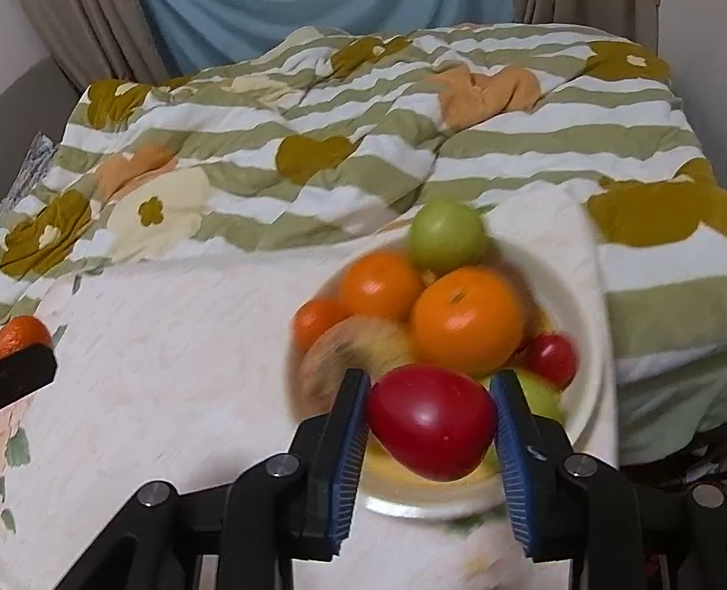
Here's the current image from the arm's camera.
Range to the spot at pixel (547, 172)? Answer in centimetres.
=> 60.9
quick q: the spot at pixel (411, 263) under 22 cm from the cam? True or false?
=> false
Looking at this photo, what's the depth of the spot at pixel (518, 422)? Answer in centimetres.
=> 8.9
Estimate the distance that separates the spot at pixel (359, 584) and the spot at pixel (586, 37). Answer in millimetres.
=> 1157
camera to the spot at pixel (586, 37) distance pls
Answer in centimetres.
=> 83.4
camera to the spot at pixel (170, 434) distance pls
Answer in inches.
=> 12.3
